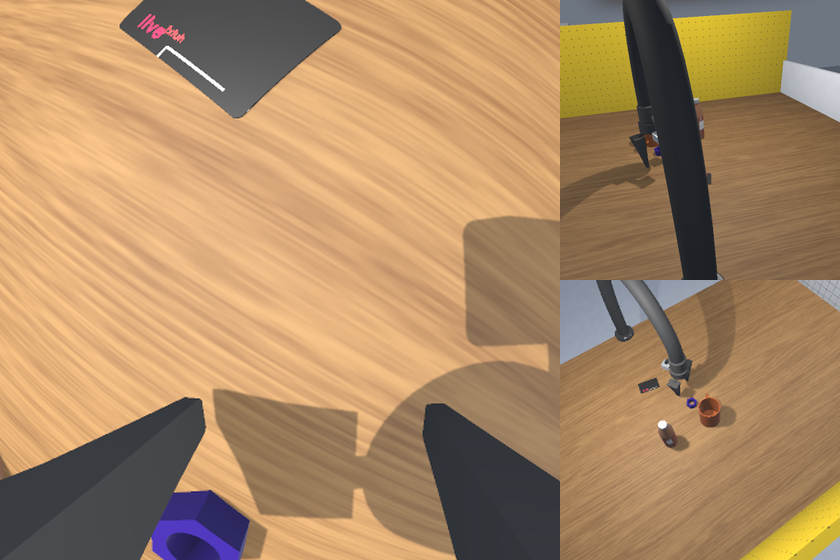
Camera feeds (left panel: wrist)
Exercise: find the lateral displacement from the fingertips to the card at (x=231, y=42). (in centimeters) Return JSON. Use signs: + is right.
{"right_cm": -3.1}
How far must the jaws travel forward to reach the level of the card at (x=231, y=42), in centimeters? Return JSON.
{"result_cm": 1.6}
